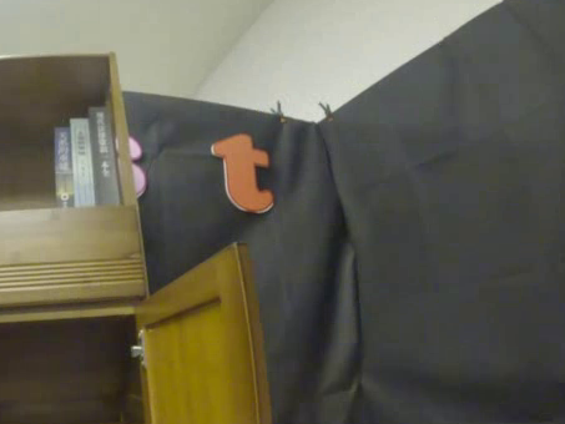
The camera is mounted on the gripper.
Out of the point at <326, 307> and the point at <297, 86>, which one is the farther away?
The point at <297, 86>
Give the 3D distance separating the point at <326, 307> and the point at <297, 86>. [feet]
3.9 ft
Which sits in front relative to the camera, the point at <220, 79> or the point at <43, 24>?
The point at <43, 24>
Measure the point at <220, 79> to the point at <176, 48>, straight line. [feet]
1.2 ft
